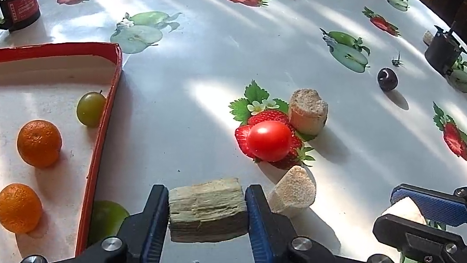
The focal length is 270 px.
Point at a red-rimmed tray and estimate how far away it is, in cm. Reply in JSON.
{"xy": [2, 88], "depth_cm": 23.3}
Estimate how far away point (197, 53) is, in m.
0.29
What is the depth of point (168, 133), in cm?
21.9
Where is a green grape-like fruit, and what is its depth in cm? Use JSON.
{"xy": [90, 106], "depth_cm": 20.2}
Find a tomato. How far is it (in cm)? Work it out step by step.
Pixel: (269, 138)
Edges: (246, 138), (290, 143)
Size in pixels = sqrt((290 - 246)^2 + (143 - 138)^2) = 44 px
True size ≈ 3.4 cm
Depth = focal length * true size / size in pixels = 270 * 3.4 / 44 = 20.9 cm
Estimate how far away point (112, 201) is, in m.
0.18
